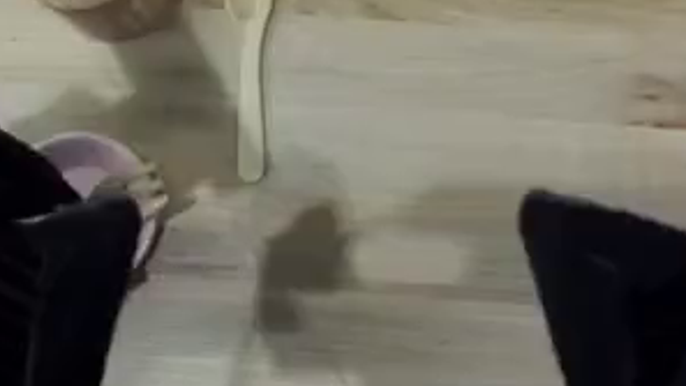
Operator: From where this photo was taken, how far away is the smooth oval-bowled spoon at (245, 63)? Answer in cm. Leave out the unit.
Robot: 42.2
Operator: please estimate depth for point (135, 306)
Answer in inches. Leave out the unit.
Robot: 16.5
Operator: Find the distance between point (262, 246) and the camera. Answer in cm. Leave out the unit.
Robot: 41.9
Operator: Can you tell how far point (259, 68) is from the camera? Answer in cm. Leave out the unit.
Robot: 42.2
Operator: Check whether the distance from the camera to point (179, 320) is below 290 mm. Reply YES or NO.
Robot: NO
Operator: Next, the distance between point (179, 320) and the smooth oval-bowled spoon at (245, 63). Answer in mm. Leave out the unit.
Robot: 132
